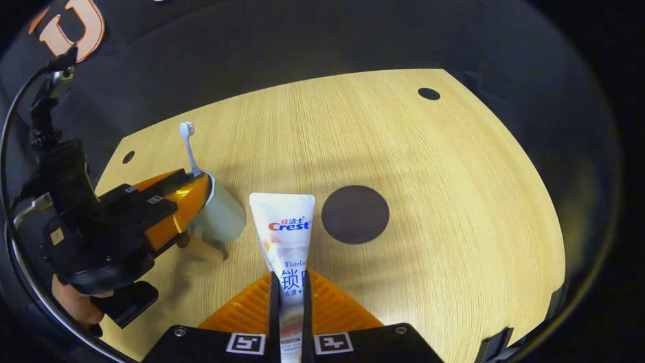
Find the distance between the spot at (248, 267) and the camera. Report lengths in mm.
265 mm.
depth of the spot at (353, 82)
Report lengths in mm.
491 mm.
Length of the straight line joining the spot at (426, 119) and the spot at (184, 34) (mm)?
535 mm.
Find which of the spot at (300, 56) and the spot at (453, 232) lies farther from the camera.
The spot at (300, 56).
What depth would a depth sensor at the camera report for the spot at (426, 119) (mm)?
390 mm.
Please report the distance between the lens and the spot at (184, 34). Report lengths in mm.
290 mm.
